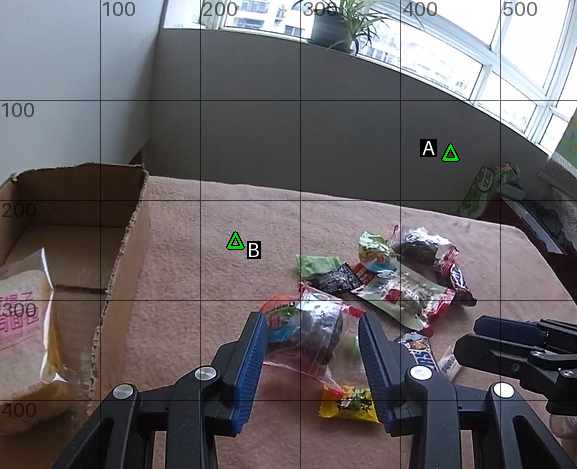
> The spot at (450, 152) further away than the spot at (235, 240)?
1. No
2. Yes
2
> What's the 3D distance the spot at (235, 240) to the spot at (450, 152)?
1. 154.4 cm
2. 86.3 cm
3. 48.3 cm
2
